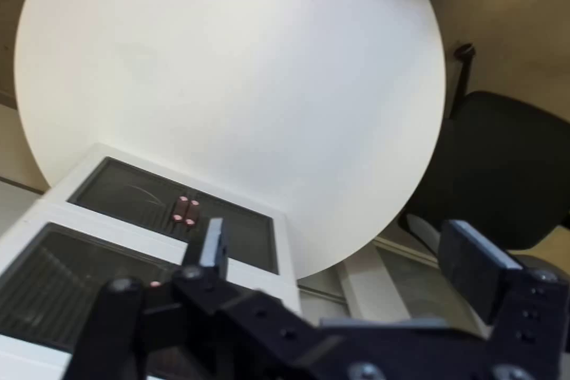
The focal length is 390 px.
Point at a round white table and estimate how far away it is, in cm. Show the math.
Location: (237, 78)
Edge pixels: (26, 138), (436, 138)
Apparent size = 436 - 26 = 410 px
Physical size ≈ 91.0 cm
Distance from the camera = focal length * physical size / apparent size = 390 * 91.0 / 410 = 86.6 cm
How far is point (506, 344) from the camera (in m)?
0.082
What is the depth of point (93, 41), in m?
0.767
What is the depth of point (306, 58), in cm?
78.0
